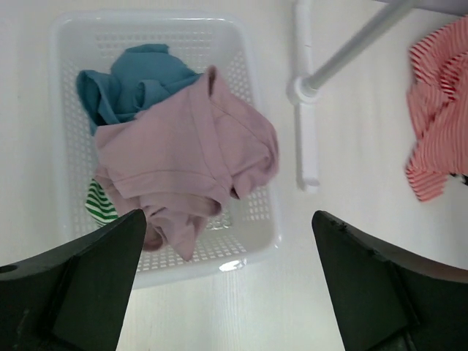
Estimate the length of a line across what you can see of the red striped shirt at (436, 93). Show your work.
Physical size ≈ 33.9 cm
Opposite edges: (436, 31), (436, 196)
Apparent size = 196 − 31 = 165 px
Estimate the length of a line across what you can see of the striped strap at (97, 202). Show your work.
Physical size ≈ 2.8 cm
Opposite edges: (87, 210), (107, 197)
Apparent size = √((107 − 87)² + (210 − 197)²) = 24 px
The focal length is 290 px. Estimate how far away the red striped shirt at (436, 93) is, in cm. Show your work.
Distance from the camera = focal length × physical size / apparent size = 290 × 33.9 / 165 = 59.6 cm
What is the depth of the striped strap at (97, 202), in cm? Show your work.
Distance from the camera = focal length × physical size / apparent size = 290 × 2.8 / 24 = 33.8 cm
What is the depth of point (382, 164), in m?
0.55
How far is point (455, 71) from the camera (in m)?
0.57
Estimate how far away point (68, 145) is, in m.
0.34
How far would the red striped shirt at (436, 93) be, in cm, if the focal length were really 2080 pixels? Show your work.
Distance from the camera = focal length × physical size / apparent size = 2080 × 33.9 / 165 = 427.3 cm
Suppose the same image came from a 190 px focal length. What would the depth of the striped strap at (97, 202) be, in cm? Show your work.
Distance from the camera = focal length × physical size / apparent size = 190 × 2.8 / 24 = 22.2 cm
